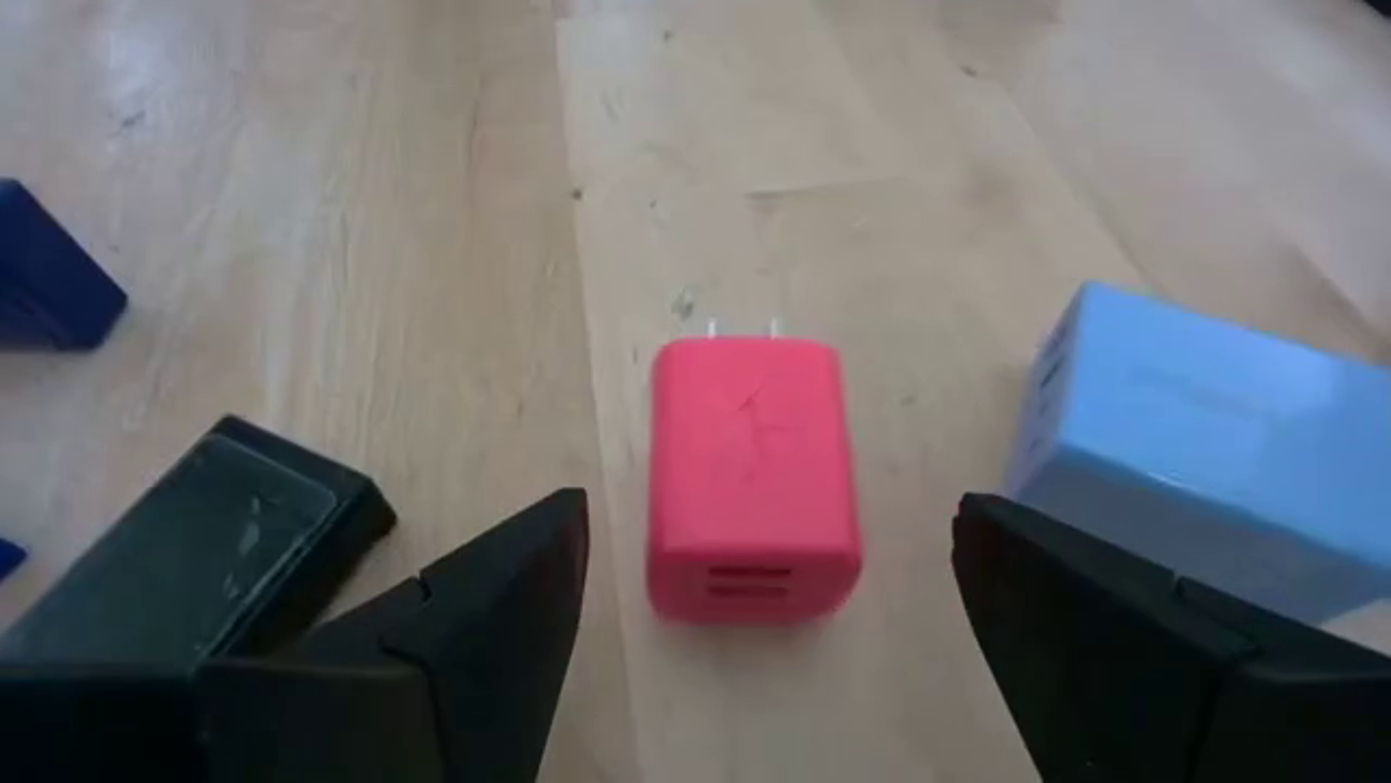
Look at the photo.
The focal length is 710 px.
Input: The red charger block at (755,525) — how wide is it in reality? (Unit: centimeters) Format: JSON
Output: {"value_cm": 3.0}
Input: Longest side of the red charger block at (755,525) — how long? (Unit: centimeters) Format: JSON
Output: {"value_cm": 4.6}
